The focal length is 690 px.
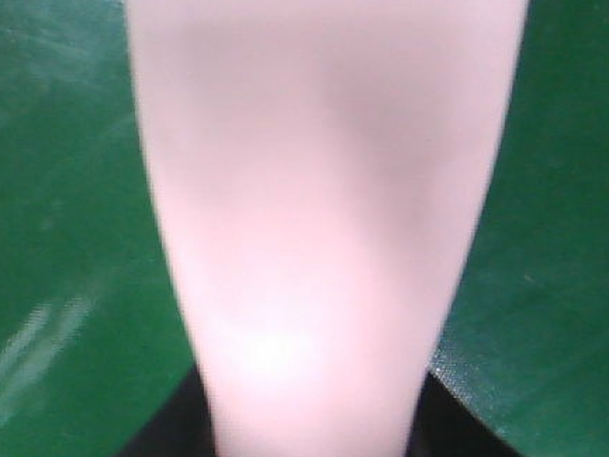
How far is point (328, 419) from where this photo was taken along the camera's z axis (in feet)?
0.278

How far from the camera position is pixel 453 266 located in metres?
0.093

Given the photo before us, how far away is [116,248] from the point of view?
0.639 feet

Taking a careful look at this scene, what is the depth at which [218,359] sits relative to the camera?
0.284 ft

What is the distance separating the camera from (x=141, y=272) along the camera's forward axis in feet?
0.648

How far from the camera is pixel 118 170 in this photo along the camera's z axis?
186 millimetres

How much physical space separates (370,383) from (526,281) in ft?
0.412

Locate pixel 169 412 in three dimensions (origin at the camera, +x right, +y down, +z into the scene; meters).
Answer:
(-0.017, 0.023, 0.089)

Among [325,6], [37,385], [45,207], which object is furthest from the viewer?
[37,385]

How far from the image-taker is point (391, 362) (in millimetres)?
86

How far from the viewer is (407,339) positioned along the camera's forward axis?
8.6 centimetres

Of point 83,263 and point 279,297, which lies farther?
point 83,263

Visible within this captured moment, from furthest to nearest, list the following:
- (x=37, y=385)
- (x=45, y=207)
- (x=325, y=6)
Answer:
1. (x=37, y=385)
2. (x=45, y=207)
3. (x=325, y=6)

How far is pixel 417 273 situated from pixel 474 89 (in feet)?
0.083

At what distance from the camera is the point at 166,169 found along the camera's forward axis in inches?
3.34

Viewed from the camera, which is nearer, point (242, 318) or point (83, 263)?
point (242, 318)

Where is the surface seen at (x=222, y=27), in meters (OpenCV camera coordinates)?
(-0.009, -0.021, 0.073)

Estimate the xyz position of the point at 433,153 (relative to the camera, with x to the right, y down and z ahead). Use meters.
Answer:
(0.016, -0.009, 0.084)

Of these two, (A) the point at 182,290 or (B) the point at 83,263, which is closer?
(A) the point at 182,290

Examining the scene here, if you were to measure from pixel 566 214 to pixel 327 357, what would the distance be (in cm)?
12.9

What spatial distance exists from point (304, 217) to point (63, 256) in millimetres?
135

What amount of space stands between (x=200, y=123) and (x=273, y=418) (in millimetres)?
36

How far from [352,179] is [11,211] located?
0.464 ft
